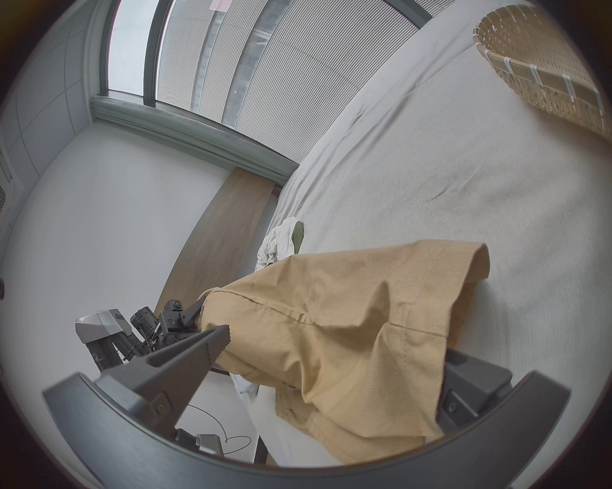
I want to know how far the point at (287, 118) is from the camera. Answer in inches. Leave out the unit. 40.2
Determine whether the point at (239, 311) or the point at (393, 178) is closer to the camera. point at (239, 311)
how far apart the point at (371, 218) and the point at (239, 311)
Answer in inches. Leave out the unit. 9.4
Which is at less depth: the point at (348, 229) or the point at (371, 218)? point at (371, 218)
